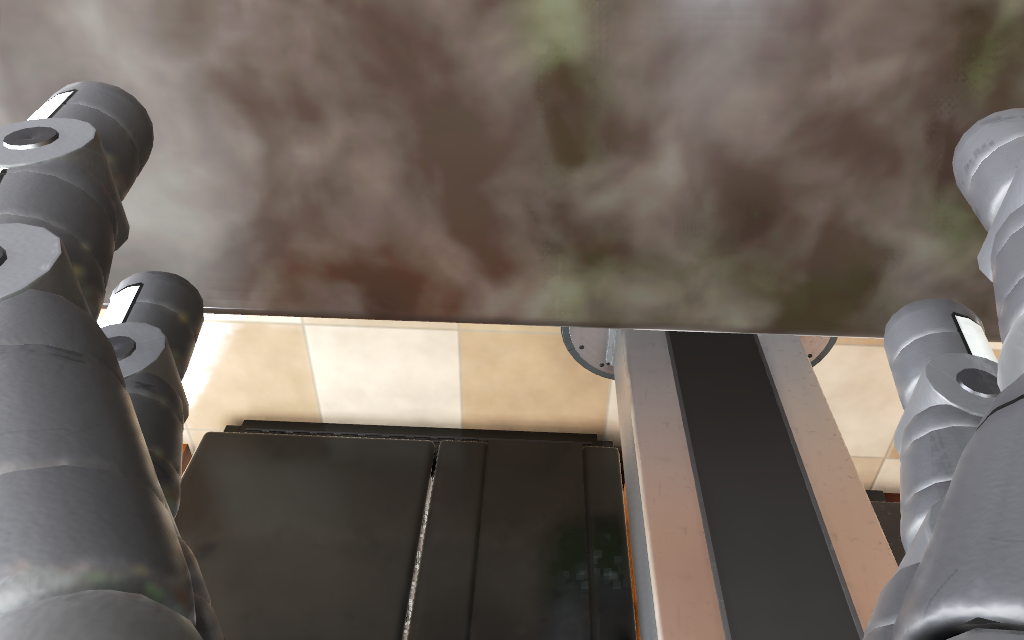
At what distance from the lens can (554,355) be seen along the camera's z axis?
1.597m

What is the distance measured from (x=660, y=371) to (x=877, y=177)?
763 millimetres

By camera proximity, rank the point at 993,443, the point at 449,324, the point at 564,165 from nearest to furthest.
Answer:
the point at 993,443 → the point at 564,165 → the point at 449,324

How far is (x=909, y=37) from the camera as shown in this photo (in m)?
0.292

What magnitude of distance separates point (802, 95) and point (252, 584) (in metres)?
1.290

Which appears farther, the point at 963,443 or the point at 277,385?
the point at 277,385

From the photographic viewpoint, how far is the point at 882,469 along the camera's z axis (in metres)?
1.762

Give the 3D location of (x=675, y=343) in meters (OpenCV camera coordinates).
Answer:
(0.247, 0.036, 1.129)

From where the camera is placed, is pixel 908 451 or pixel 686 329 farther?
pixel 686 329

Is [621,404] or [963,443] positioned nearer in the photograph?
[963,443]

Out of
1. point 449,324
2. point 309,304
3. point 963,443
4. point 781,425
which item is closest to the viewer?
point 963,443

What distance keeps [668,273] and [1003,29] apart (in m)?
0.163

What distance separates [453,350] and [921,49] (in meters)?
1.349

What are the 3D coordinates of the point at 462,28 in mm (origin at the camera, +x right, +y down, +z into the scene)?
(-20, -116, 297)

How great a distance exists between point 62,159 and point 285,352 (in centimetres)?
159.1

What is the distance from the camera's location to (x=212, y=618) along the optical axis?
0.299 ft

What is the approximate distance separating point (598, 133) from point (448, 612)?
3.705ft

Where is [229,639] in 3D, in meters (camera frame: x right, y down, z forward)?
(-0.467, 0.528, 1.234)

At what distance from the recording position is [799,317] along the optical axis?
374mm

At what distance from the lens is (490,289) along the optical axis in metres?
0.372

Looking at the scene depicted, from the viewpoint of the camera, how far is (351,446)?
158.3 cm

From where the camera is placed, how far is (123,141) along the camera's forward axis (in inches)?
4.48

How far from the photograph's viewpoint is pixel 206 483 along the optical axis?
149.7 cm
